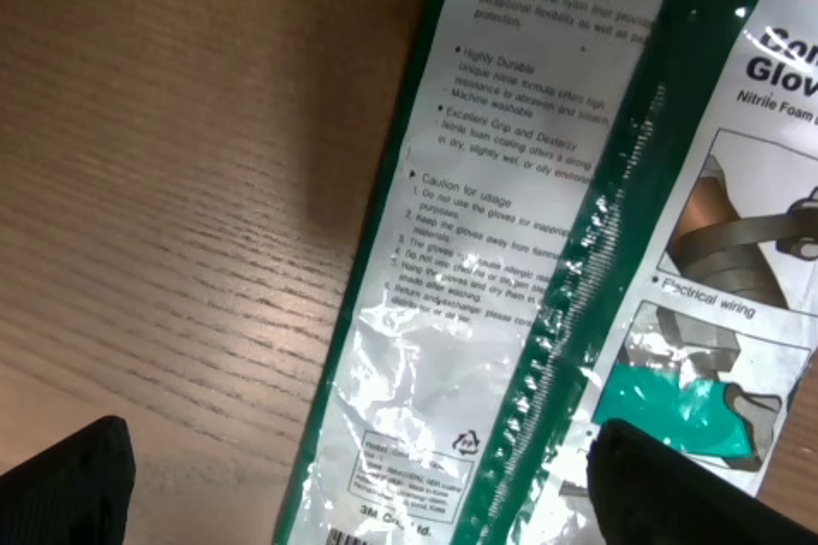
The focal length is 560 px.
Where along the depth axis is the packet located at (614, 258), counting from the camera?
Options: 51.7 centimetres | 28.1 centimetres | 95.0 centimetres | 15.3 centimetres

15.3 centimetres

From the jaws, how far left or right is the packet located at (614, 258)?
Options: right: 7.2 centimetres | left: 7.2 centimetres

right: 7.2 centimetres

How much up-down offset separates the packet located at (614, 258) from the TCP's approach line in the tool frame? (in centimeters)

up: 0.3 centimetres

